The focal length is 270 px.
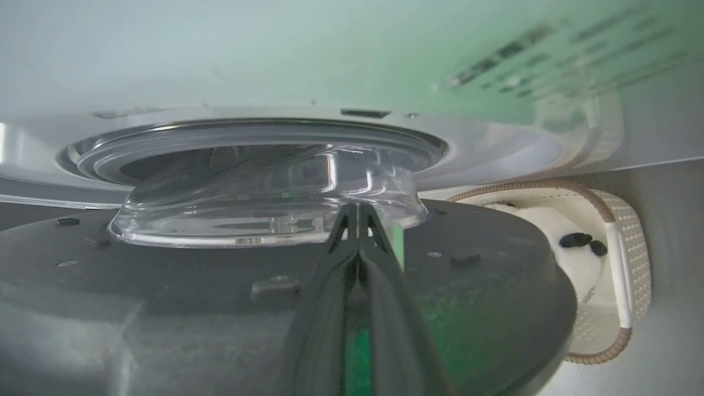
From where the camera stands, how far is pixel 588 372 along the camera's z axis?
1.407 feet

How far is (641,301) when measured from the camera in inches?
10.96

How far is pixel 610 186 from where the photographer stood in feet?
1.286

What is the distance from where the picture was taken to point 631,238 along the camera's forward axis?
0.949 feet

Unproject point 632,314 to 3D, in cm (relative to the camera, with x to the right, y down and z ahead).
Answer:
(29.2, 12.5, 26.1)

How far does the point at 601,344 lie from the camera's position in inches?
12.53

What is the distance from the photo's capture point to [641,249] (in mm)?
308

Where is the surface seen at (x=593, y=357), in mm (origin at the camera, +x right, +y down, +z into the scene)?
(296, 199, 309)

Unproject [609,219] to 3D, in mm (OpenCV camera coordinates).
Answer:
(284, 28, 283)

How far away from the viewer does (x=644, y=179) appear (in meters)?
0.361

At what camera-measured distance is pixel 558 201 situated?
39.9cm

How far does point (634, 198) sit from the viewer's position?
1.216 feet
